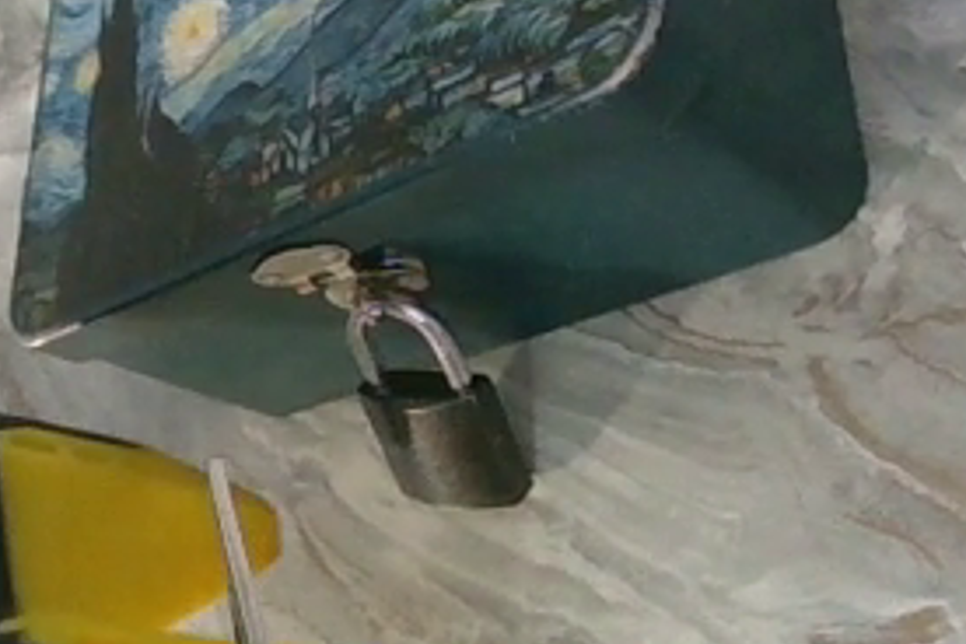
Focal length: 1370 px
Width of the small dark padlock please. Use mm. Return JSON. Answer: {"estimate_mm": 26}
